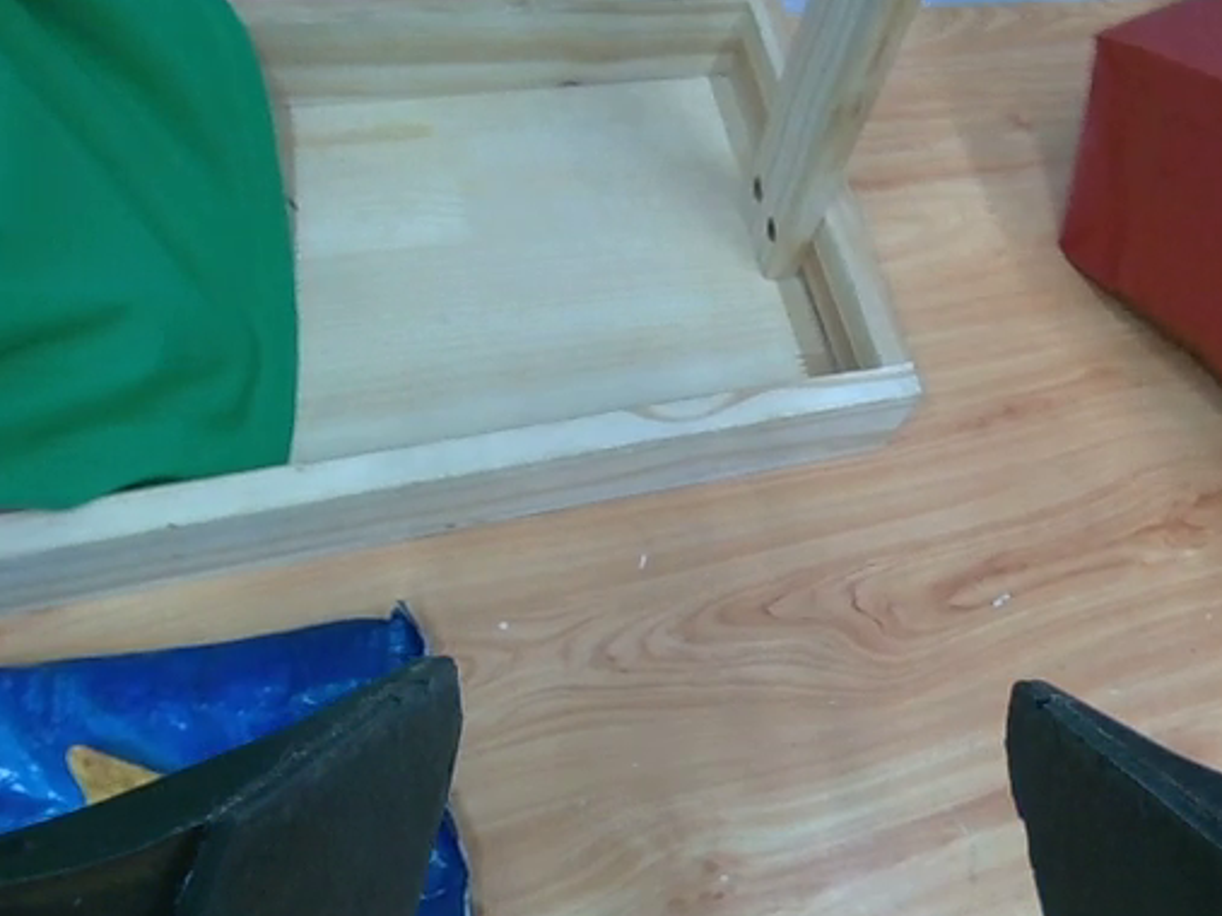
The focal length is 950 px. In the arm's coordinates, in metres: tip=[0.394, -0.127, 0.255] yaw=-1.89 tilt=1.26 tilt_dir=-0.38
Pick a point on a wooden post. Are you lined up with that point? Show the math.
Wooden post: at (854, 25)
Going straight down, the gripper lands at: (623, 841)
Gap right in the picture ≈ 0.052 m
Gap up in the picture ≈ 0.264 m
Picture right, in the arm's axes = (cos(yaw), sin(yaw)) = (cos(-1.89), sin(-1.89)) = (-0.314, -0.949)
Picture up, in the arm's axes = (-sin(yaw), cos(yaw)) = (0.949, -0.314)
Move = gap right × picture right + gap up × picture up = 0.052 × (-0.314, -0.949) + 0.264 × (0.949, -0.314) = (0.234, -0.132) m
Target = tip + move = (0.394, -0.127) + (0.234, -0.132) = (0.628, -0.259) m
Distance to move = √(0.234² + (-0.132)²) = 0.269 m
Lined up (within 0.02 m)? 0.269 ≥ 0.02, so no
